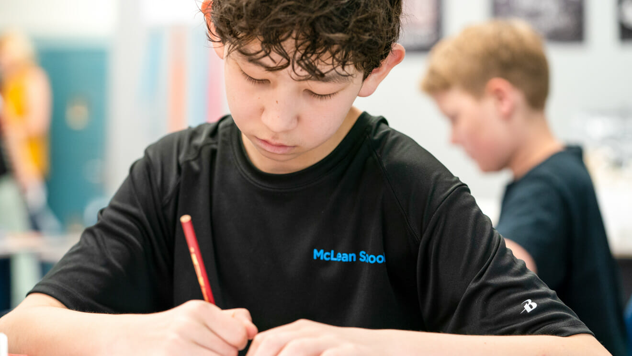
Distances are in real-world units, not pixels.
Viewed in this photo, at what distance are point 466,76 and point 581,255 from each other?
452 millimetres

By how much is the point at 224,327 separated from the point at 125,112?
2.88 metres

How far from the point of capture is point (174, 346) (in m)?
0.51

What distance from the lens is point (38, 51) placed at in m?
3.37

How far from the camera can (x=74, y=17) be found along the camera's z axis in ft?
11.0

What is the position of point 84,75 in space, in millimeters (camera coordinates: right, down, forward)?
(-1360, -602, 3316)

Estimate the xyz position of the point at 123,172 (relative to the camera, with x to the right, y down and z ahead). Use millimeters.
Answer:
(-1095, -33, 3217)

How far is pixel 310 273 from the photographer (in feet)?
2.36

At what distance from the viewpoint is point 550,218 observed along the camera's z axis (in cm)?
106

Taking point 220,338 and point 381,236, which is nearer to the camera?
point 220,338

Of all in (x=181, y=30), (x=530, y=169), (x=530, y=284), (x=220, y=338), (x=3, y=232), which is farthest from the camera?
(x=181, y=30)

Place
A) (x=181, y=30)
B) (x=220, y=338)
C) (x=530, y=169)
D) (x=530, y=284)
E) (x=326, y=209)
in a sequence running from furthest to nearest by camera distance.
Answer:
(x=181, y=30), (x=530, y=169), (x=326, y=209), (x=530, y=284), (x=220, y=338)

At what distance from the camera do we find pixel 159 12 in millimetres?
3051

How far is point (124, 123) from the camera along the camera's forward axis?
3178 millimetres

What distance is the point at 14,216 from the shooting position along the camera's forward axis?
9.18ft

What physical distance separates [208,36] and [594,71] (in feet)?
7.03

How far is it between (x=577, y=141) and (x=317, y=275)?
1948 millimetres

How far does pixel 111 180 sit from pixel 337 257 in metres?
2.83

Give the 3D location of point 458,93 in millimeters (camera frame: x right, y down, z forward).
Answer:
(326, -193, 1288)

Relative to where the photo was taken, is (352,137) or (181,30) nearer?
(352,137)

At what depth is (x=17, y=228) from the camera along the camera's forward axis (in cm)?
277

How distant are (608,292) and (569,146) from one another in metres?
0.35

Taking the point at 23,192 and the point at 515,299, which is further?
the point at 23,192
